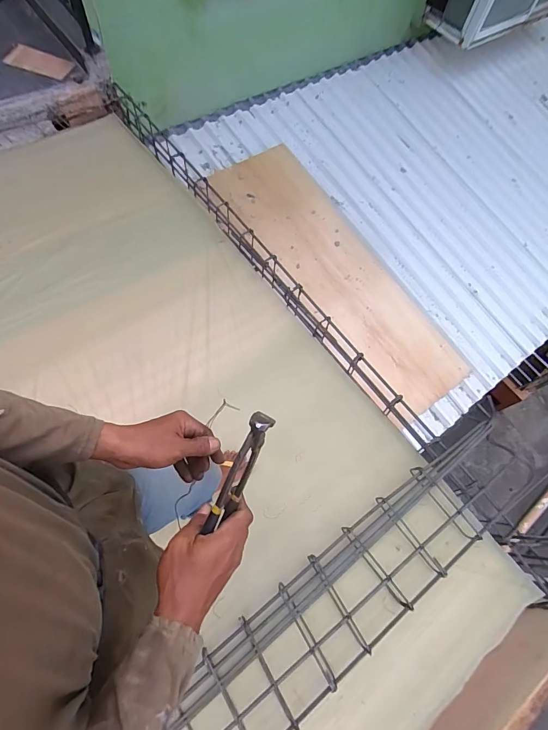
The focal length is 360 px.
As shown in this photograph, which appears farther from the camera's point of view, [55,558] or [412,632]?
[412,632]

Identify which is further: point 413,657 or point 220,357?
point 220,357

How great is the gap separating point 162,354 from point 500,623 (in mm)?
1605

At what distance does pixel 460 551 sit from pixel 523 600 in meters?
0.284

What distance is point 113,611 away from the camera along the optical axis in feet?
1.311

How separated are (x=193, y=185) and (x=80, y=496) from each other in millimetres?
2056

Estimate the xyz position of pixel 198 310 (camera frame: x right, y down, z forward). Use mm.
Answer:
(-357, -257, 1713)

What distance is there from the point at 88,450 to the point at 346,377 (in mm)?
1303

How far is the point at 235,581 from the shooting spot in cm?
119.6

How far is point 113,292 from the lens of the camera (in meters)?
1.729

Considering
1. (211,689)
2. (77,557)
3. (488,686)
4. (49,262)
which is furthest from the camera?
(49,262)

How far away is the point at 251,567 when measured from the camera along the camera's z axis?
120.9 cm

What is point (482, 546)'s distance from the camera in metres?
1.359

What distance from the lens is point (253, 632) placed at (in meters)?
1.130

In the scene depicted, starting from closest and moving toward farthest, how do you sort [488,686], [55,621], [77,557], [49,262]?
[55,621]
[77,557]
[488,686]
[49,262]

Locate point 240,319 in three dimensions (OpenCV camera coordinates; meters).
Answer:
(-0.155, -0.211, 1.687)

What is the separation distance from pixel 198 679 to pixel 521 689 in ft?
3.272

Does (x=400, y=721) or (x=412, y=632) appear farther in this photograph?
(x=412, y=632)

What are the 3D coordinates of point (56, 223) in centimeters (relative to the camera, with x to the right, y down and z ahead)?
(-111.1, -72.2, 186.0)

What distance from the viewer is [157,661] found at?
0.317 meters

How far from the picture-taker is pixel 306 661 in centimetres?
111.4

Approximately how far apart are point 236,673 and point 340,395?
100.3 centimetres

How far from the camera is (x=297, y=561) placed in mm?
1207
